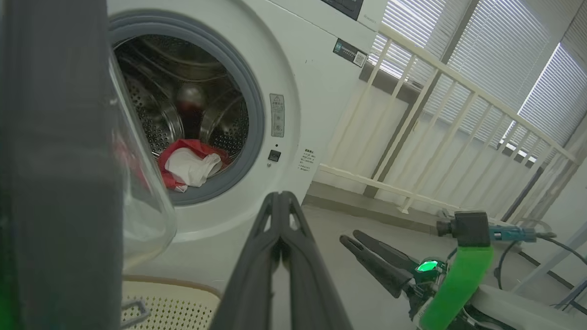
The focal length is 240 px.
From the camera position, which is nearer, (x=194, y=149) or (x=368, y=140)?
(x=194, y=149)

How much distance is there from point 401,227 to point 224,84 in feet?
5.24

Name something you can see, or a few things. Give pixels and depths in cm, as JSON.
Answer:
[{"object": "white railing", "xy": [441, 132], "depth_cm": 172.1}]

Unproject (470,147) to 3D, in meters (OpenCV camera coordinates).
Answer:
(1.327, -0.129, 1.801)

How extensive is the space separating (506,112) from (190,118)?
2.09 meters

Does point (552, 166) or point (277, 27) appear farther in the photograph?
point (552, 166)

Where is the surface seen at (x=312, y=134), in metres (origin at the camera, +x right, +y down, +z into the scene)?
(0.038, -0.060, 0.484)

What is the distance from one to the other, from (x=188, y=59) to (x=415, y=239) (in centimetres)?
168.8

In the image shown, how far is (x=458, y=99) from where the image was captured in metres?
1.63

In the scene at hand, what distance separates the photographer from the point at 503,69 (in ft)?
5.30

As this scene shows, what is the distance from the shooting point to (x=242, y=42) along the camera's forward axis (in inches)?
15.96

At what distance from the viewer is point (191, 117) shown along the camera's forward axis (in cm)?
76.6

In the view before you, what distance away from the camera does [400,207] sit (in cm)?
190.1

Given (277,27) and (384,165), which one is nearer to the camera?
(277,27)

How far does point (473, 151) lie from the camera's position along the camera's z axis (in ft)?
5.98

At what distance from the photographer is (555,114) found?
6.092 feet

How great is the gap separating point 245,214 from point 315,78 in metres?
0.31

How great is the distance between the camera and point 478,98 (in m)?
1.65
